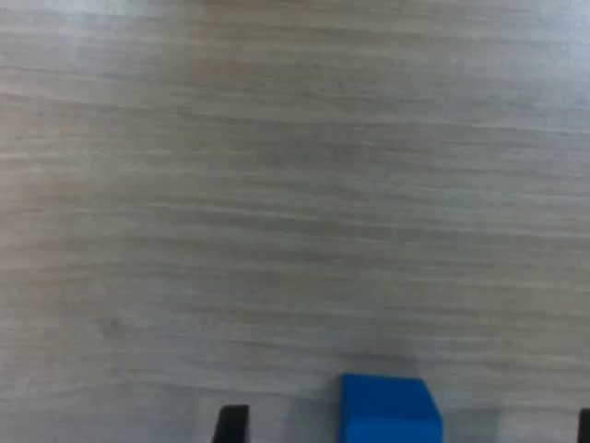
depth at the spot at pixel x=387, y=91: 15.6cm
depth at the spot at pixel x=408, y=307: 16.8cm
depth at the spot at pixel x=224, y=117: 15.8cm
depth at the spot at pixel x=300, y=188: 16.2cm
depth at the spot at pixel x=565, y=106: 15.7cm
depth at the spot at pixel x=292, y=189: 16.2cm
